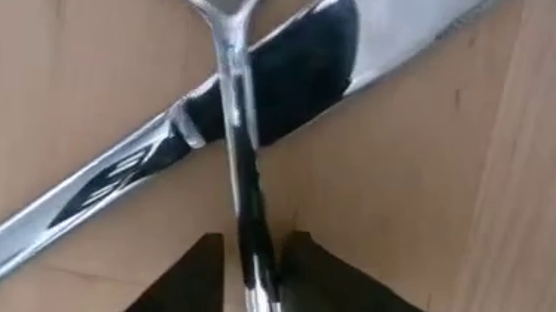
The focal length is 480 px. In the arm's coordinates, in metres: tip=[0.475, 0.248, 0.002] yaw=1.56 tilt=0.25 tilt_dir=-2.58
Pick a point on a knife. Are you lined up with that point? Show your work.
Knife: at (183, 137)
Going straight down, the gripper lands at: (261, 255)
Offset right in the picture ≈ -0.015 m
Offset up in the picture ≈ 0.027 m
Picture right, in the arm's axes = (cos(yaw), sin(yaw)) = (cos(1.56), sin(1.56)) = (0.011, 1.000)
Picture up, in the arm's axes = (-sin(yaw), cos(yaw)) = (-1.000, 0.011)
Move = offset right × picture right + offset up × picture up = -0.015 × (0.011, 1.000) + 0.027 × (-1.000, 0.011) = (-0.027, -0.015) m
New position = tip + move = (0.475, 0.248) + (-0.027, -0.015) = (0.448, 0.233) m
Length of the move = √((-0.027)² + (-0.015)²) = 0.031 m
Lined up (within 0.02 m)? 0.031 ≥ 0.02, so no
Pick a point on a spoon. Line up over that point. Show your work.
Spoon: at (235, 78)
Going straight down, the gripper lands at: (261, 255)
Offset right in the picture ≈ -0.004 m
Offset up in the picture ≈ 0.039 m
Picture right, in the arm's axes = (cos(yaw), sin(yaw)) = (cos(1.56), sin(1.56)) = (0.011, 1.000)
Picture up, in the arm's axes = (-sin(yaw), cos(yaw)) = (-1.000, 0.011)
Move = offset right × picture right + offset up × picture up = -0.004 × (0.011, 1.000) + 0.039 × (-1.000, 0.011) = (-0.039, -0.004) m
New position = tip + move = (0.475, 0.248) + (-0.039, -0.004) = (0.436, 0.244) m
Length of the move = √((-0.039)² + (-0.004)²) = 0.039 m
Already lined up (within 0.02 m)? 0.039 ≥ 0.02, so no
